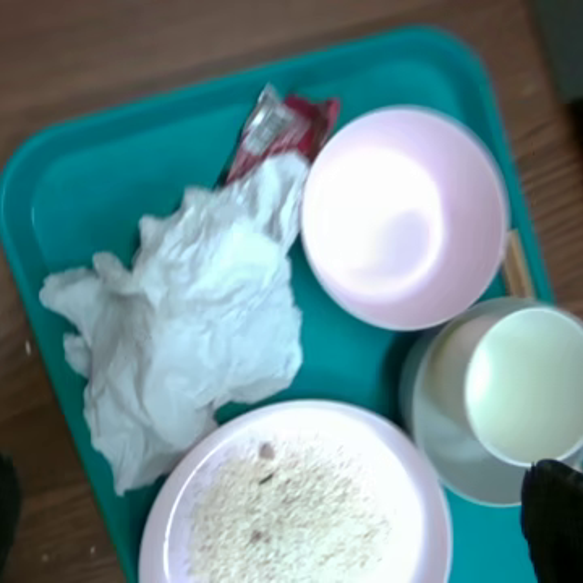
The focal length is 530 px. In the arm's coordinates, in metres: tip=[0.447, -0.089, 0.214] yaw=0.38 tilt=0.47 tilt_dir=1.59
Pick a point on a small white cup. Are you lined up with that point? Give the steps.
Small white cup: at (519, 379)
Where the gripper would land: (210, 352)
Error right in the image: about 0.169 m
Error up in the image: about -0.016 m
Image right, in the arm's axes = (cos(yaw), sin(yaw)) = (cos(0.38), sin(0.38)) = (0.929, 0.371)
Image up, in the arm's axes = (-sin(yaw), cos(yaw)) = (-0.371, 0.929)
Move = error right * image right + error up * image up = 0.169 * (0.929, 0.371) + (-0.016) * (-0.371, 0.929) = (0.163, 0.048) m
Goal = tip + move = (0.447, -0.089) + (0.163, 0.048) = (0.610, -0.041) m
Distance to move = sqrt(0.163^2 + 0.048^2) = 0.170 m
Lined up (within 0.02 m)? 0.170 >= 0.02, so no
